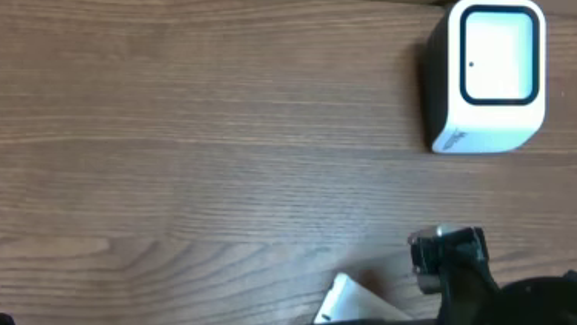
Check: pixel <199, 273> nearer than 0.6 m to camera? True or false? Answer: True.
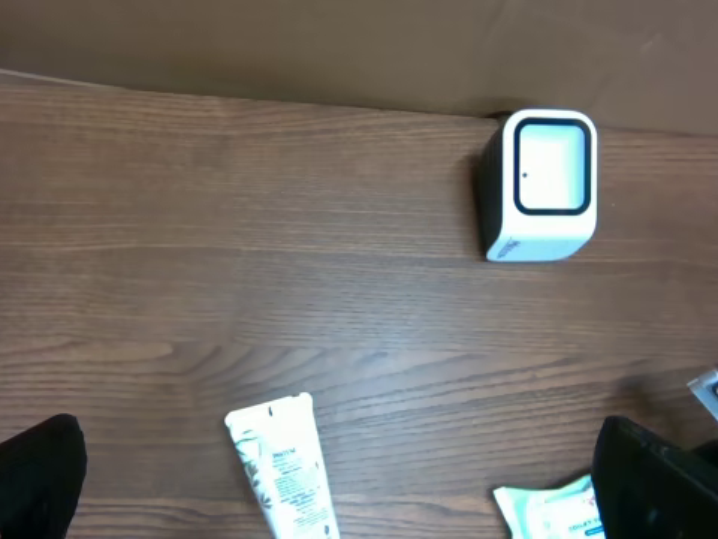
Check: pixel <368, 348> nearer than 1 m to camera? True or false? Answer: True.
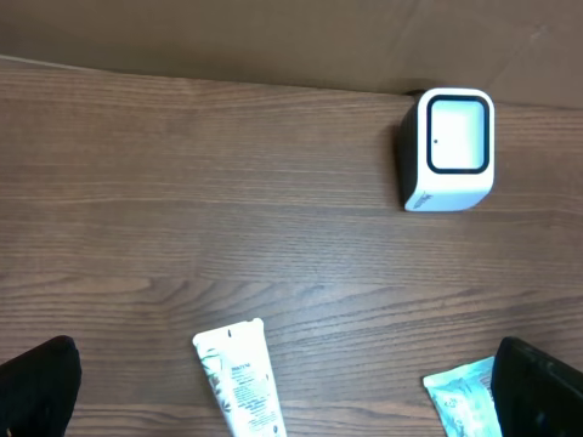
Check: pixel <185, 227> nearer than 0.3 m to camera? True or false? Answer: False.
